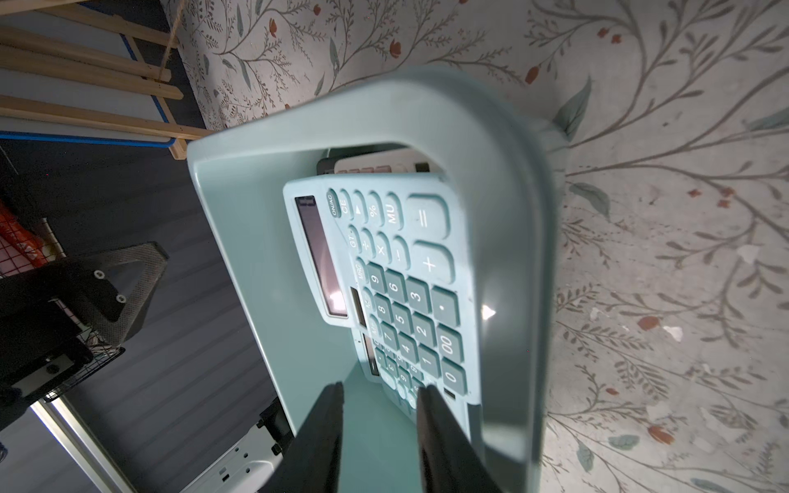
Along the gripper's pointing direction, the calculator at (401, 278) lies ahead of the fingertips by 7.2 centimetres.
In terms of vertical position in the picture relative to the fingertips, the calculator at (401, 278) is further up.
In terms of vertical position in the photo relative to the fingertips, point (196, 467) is further down.
